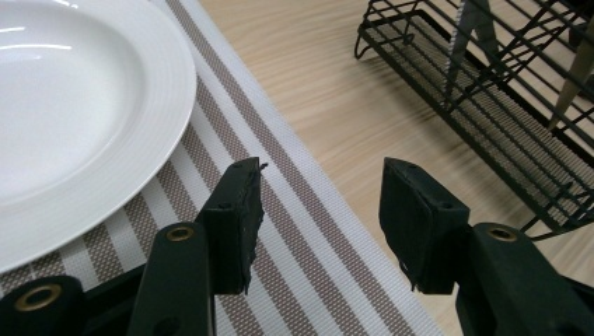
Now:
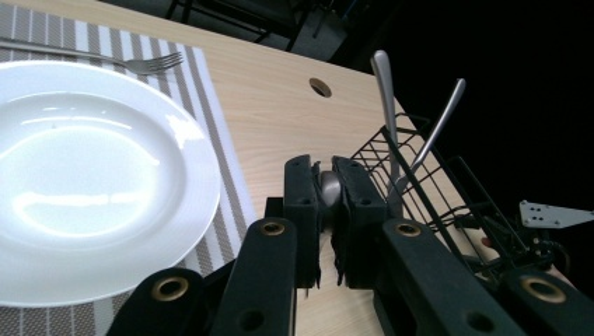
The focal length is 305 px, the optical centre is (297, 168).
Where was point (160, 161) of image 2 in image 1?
[109, 65]
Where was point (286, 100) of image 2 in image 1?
out of view
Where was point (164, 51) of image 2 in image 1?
out of view
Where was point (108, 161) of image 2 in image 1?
[40, 86]
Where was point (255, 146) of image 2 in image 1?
[247, 19]
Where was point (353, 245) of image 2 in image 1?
on the gripper
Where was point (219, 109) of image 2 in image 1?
out of view
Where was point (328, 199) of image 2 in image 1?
moved
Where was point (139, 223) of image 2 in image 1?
[99, 150]
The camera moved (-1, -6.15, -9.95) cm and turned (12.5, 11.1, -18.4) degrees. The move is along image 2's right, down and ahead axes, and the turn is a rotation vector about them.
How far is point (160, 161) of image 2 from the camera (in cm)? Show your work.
Match in image 1: (109, 65)
Lens distortion: small
Corrected for the turn = (109, 65) rotated by (-12.5, -11.1, 18.4) degrees = (72, 59)
Shift in y = 59 - 161 = -102 px
Pixels from centre = 59 - 168 = -109 px
Depth = (focal length * move down - pixels from centre * move ahead) / shift = (305 * (-6.15) - (-109) * (-9.95)) / (-102) = (-1875.75 - 1084.55) / (-102) = -2960.3 / (-102) = 29.0 cm
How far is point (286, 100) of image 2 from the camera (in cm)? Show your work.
Match in image 1: out of view, so can't triangulate
Estimated depth ≈ 47.6 cm
